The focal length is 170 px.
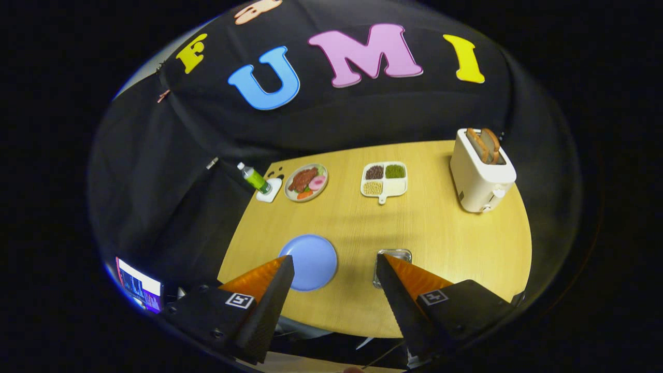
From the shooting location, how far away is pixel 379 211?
0.51 m

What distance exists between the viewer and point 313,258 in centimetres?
47.0

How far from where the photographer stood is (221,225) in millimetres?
974

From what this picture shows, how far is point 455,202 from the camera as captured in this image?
0.42 metres

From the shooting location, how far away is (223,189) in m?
1.00

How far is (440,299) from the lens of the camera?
6.0 cm

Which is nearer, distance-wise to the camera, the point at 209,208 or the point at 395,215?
the point at 395,215

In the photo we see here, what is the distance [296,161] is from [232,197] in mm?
608

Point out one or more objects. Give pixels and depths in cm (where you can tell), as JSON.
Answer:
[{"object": "wire holder", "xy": [404, 255]}, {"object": "blue plate", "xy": [311, 261], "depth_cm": 46.5}]

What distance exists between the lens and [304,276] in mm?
437

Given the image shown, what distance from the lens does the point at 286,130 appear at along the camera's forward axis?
2.513 ft

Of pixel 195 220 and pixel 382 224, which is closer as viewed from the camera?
pixel 382 224

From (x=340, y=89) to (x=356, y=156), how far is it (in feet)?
1.12

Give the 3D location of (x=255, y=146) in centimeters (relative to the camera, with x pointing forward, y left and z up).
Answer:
(88.6, 47.1, 31.7)

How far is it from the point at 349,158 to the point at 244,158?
693 mm

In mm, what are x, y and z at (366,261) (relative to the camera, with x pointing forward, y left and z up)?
(415, -82, -210)

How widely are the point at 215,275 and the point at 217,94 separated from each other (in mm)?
1311

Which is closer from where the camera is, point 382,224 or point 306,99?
point 382,224
